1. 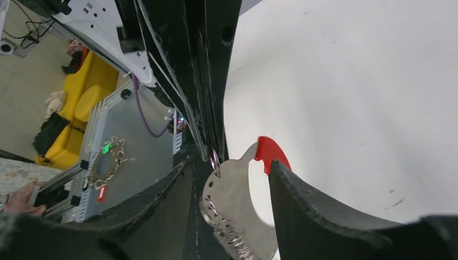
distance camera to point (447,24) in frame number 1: 40 cm
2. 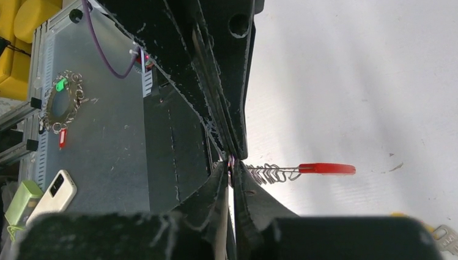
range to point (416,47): 33 cm
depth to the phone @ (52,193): 60 cm
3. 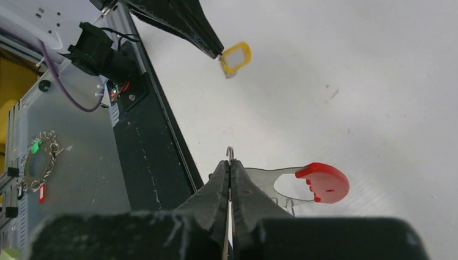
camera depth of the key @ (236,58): 25 cm
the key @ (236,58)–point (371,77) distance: 20 cm
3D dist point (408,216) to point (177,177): 33 cm
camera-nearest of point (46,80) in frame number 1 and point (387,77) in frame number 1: point (387,77) in frame number 1
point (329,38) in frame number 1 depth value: 52 cm
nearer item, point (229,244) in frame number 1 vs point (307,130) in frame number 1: point (229,244) in frame number 1
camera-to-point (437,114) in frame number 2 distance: 31 cm
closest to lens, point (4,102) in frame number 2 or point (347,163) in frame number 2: point (347,163) in frame number 2
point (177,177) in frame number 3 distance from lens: 45 cm
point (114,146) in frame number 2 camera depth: 56 cm
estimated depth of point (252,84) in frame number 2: 43 cm
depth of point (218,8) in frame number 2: 9 cm
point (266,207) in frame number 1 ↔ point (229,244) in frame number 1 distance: 24 cm
